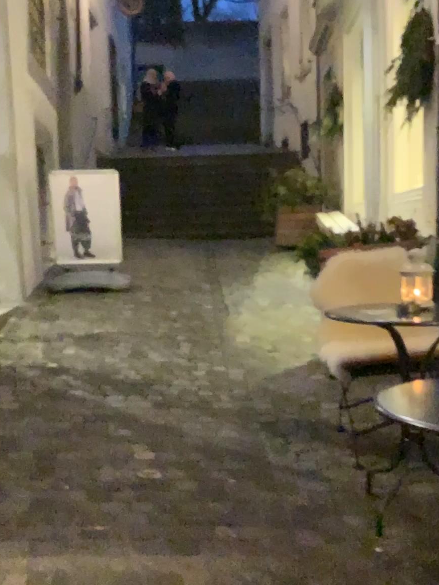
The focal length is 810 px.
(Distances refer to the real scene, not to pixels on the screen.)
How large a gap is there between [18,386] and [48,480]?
4.51ft

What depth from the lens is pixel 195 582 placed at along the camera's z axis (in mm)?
2441

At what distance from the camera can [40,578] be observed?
95.6 inches

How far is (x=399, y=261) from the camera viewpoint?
140 inches

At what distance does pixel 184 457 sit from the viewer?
346 centimetres

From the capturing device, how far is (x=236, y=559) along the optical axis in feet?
8.49

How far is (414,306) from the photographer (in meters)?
3.07

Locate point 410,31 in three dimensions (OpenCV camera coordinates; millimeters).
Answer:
(1118, -1526, 4814)

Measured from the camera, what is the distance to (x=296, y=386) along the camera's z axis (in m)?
4.51

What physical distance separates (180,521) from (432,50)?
284cm

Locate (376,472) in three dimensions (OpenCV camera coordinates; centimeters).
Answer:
(63, 73, 323)

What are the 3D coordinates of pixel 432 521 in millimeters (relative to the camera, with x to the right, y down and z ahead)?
(743, 799, 2790)

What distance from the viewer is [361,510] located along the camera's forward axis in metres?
2.93

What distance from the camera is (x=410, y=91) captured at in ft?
16.1
